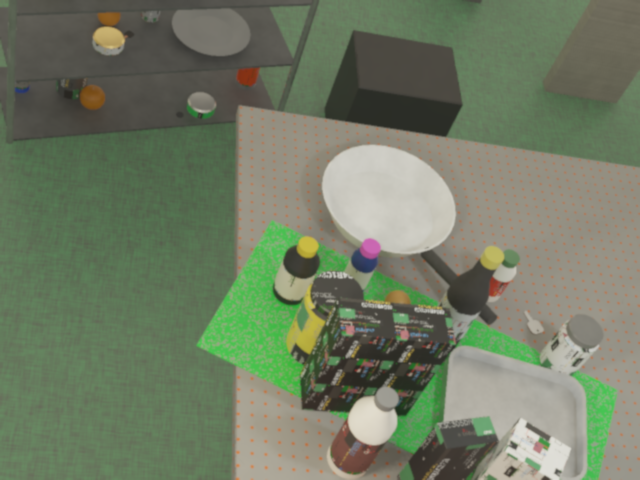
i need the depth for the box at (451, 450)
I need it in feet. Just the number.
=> 4.2
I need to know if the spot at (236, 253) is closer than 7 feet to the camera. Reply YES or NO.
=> YES
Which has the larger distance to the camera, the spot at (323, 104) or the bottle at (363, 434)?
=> spot at (323, 104)
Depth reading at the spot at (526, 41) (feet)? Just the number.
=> 12.1
